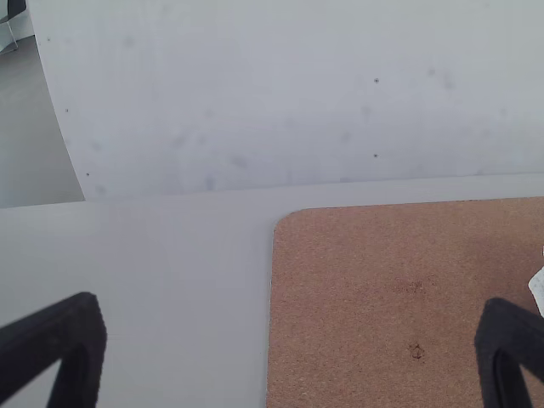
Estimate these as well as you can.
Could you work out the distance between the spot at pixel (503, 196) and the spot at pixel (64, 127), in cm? 74
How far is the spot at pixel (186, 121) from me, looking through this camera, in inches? 31
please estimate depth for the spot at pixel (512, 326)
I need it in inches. 3
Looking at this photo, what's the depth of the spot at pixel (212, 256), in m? 0.46
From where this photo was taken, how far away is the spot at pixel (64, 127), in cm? 77
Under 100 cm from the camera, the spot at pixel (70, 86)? Yep.
